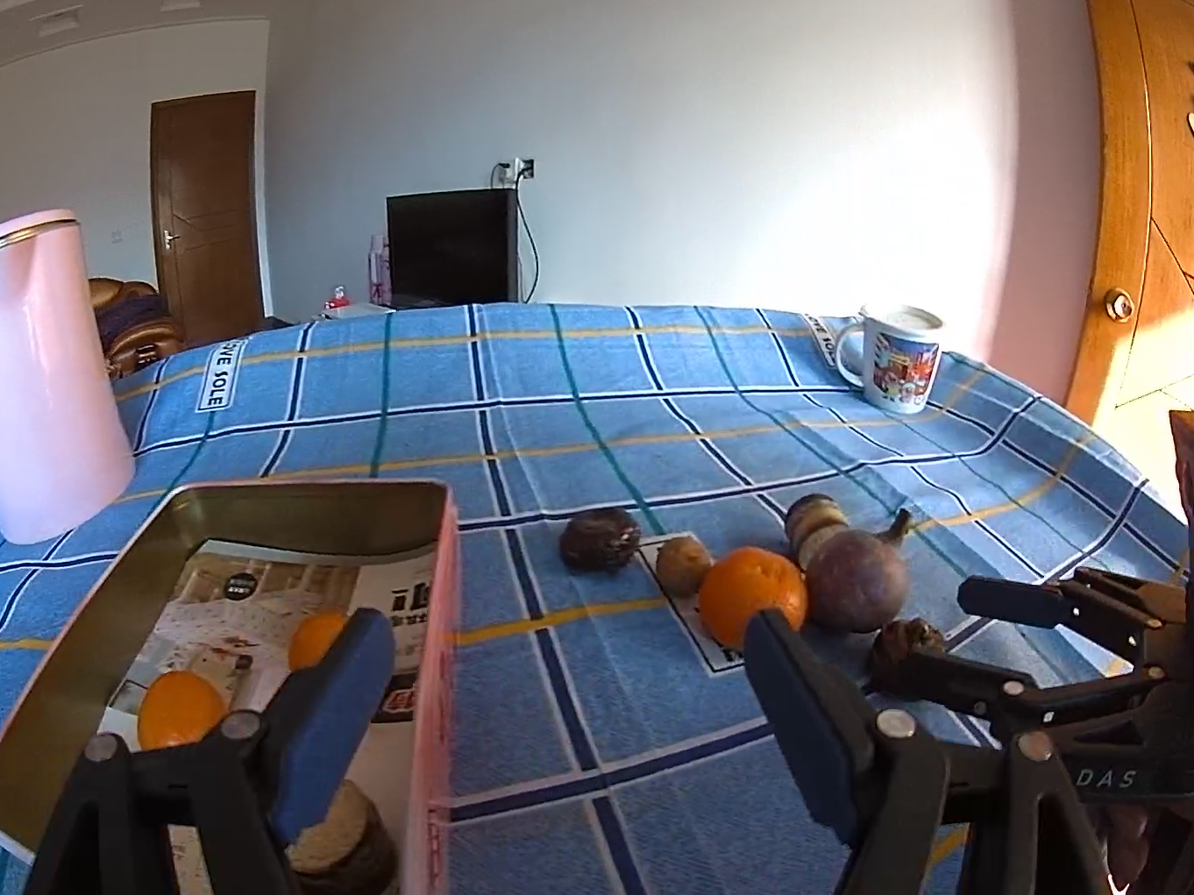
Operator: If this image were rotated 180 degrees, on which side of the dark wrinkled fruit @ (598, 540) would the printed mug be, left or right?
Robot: left
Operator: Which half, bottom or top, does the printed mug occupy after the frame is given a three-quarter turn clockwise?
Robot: top
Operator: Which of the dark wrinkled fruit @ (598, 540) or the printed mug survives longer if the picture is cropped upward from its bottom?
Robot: the printed mug
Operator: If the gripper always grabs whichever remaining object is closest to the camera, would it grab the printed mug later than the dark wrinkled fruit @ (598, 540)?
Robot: yes
